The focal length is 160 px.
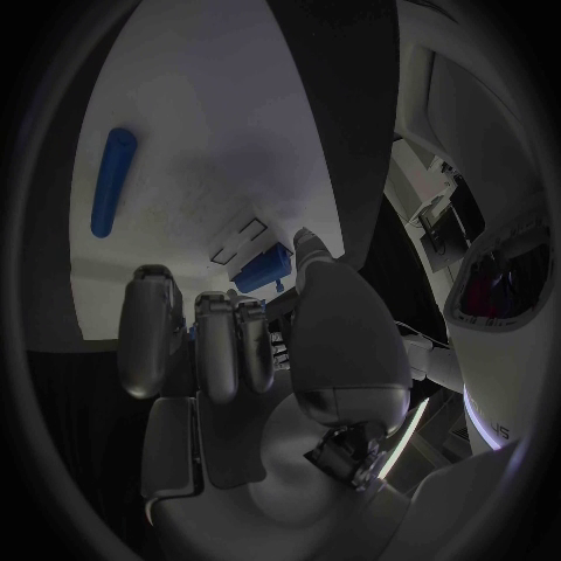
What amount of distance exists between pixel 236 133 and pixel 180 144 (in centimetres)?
3.1

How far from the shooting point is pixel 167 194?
79 mm

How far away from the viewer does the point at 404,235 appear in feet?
3.489

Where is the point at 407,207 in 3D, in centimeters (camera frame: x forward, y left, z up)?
(100.9, -110.7, 49.4)

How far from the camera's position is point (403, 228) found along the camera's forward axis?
107.2 centimetres

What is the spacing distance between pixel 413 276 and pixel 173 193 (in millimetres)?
1509

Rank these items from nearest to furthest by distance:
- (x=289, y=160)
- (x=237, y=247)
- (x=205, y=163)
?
(x=205, y=163) → (x=289, y=160) → (x=237, y=247)

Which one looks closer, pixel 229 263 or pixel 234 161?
pixel 234 161

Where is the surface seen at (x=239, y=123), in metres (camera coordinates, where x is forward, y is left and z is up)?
(0.066, 0.020, 0.067)

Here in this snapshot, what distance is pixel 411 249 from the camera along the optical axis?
102.8cm

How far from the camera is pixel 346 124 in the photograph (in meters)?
0.087

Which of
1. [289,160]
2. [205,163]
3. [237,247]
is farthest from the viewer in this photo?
[237,247]

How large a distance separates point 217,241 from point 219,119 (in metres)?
0.086

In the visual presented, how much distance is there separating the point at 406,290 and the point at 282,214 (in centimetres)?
138.4

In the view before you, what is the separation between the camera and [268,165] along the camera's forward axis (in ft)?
0.316

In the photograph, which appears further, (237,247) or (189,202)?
(237,247)

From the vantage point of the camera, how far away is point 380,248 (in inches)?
46.00

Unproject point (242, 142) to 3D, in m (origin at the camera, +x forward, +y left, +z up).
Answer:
(0.076, 0.020, 0.064)

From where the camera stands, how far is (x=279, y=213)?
0.142 m

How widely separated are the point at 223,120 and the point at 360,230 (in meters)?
0.280

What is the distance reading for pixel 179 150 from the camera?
62 mm

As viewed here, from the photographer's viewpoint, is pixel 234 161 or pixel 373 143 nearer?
pixel 234 161

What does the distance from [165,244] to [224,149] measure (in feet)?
0.261
